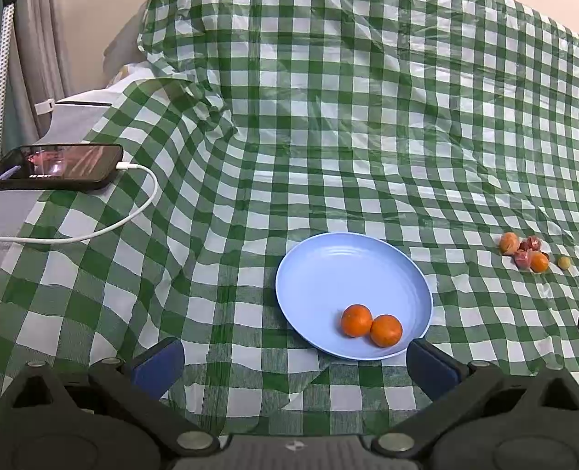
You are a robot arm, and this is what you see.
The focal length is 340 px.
(1) So how far away from us is the surface at (151, 302) in this picture in cm?
Solution: 32.4
(2) quick check: the surface at (321, 380) or the surface at (432, 232) closer to cam?
Solution: surface at (321, 380)
(3) Find the distance between the surface at (106, 181) and the camera. (in cm)
Solution: 30.8
(4) Please tell me the depth of the surface at (375, 48) as seen from the camera. (in cm)
Solution: 59.6
(5) At what distance from the camera does the surface at (483, 284) appear in cm?
Solution: 45.7
(6) In this picture, how far from the camera is the surface at (336, 441) in cm?
Solution: 5.7
(7) Please determine how far apart the surface at (151, 302) and the surface at (321, 380) are. (in cm)
Solution: 19.6
